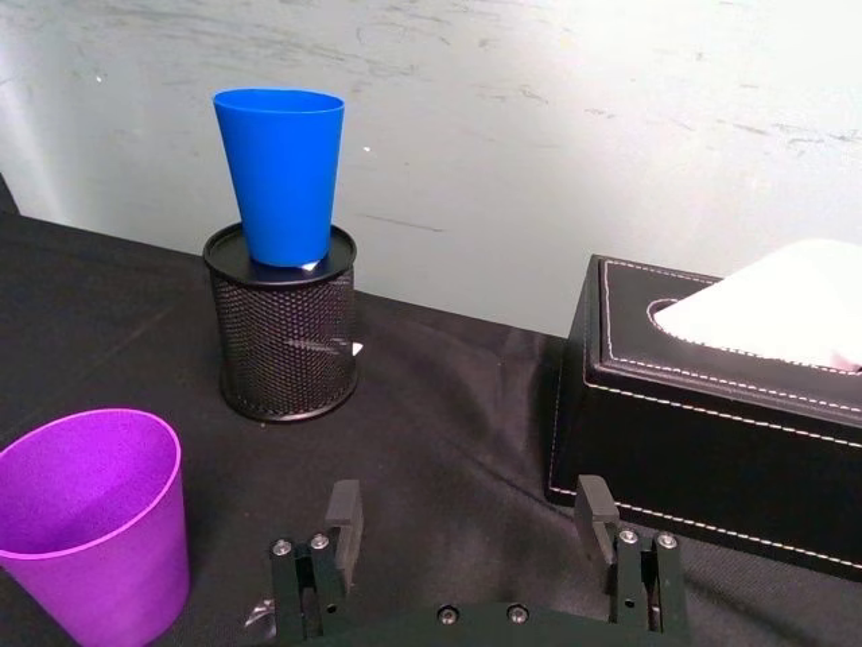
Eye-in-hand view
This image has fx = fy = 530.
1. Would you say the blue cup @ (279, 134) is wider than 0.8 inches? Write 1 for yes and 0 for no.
1
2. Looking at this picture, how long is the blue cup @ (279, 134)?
Around 9.8 centimetres
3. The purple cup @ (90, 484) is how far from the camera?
Around 20.7 centimetres
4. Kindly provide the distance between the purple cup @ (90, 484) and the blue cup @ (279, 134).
Around 16.7 centimetres
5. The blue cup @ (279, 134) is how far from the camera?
Around 24.1 centimetres
